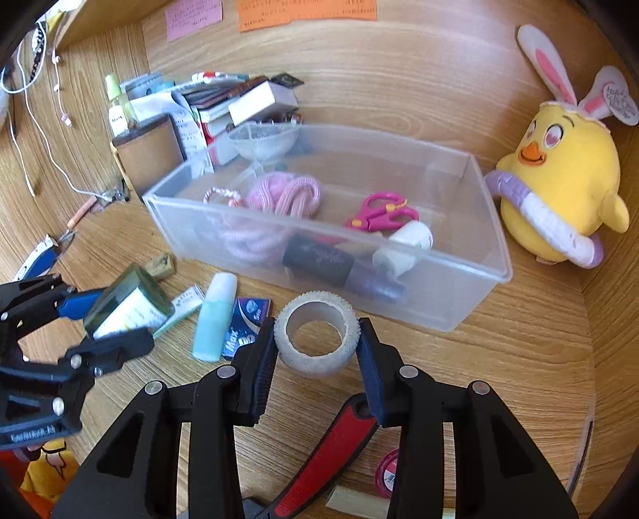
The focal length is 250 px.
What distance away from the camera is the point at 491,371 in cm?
13.2

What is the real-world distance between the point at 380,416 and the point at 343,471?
6.9cm

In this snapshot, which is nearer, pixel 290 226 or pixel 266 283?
pixel 290 226

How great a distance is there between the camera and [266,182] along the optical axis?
242 millimetres

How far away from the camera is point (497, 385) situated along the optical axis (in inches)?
4.88

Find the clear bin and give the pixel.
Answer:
[459,311]

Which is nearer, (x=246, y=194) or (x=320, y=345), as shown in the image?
(x=320, y=345)

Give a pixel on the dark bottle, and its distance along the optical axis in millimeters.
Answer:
(319,260), 145 millimeters

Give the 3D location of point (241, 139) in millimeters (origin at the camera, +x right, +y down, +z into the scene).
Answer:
(-85, -145, 250)

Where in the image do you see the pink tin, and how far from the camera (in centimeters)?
(385, 470), 9.4 centimeters

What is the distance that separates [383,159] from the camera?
231 mm

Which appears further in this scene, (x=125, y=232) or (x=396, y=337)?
(x=125, y=232)

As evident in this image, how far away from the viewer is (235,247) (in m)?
0.167

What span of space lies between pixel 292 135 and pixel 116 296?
0.757ft

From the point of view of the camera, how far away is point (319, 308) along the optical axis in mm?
116

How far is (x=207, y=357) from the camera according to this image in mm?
148

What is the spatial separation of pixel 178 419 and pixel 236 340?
9.5 cm

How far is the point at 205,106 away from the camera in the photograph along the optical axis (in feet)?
0.823

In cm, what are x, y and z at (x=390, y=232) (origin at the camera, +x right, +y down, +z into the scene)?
(6.9, -3.0, 21.8)

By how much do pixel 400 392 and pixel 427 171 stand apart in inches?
8.74
